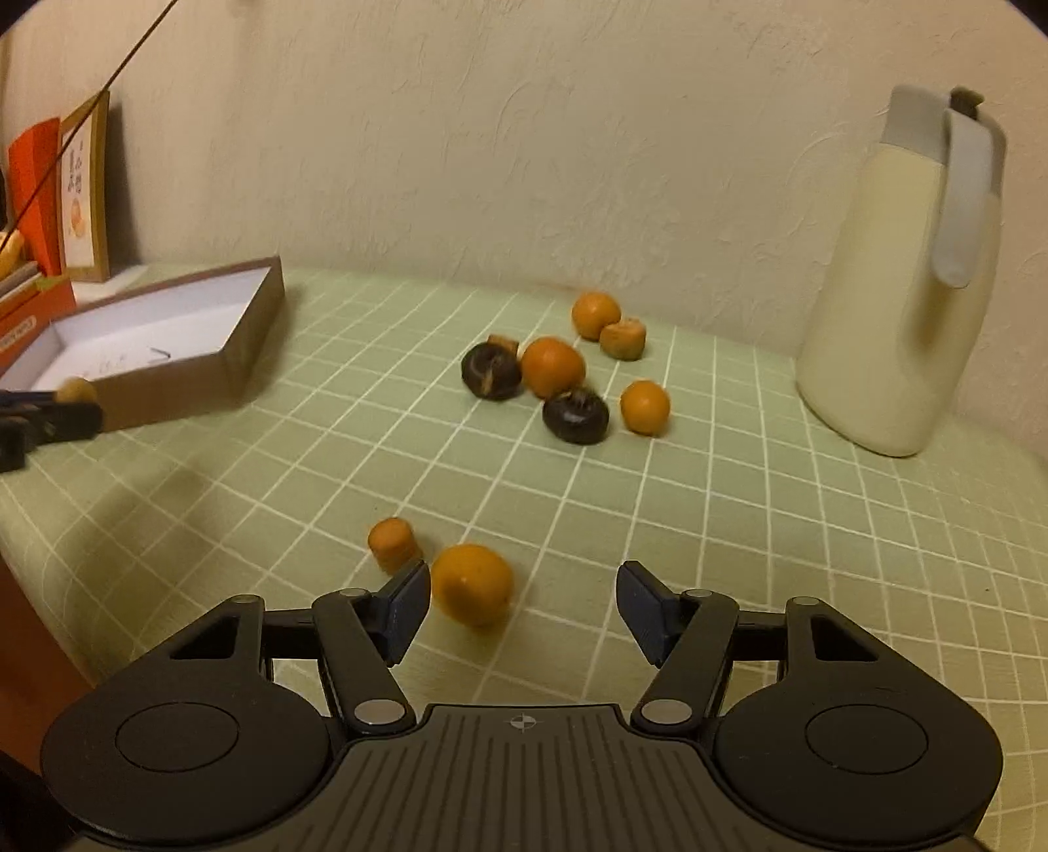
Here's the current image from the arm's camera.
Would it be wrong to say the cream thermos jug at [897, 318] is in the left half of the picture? yes
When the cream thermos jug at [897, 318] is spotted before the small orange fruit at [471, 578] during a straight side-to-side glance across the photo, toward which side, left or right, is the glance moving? left
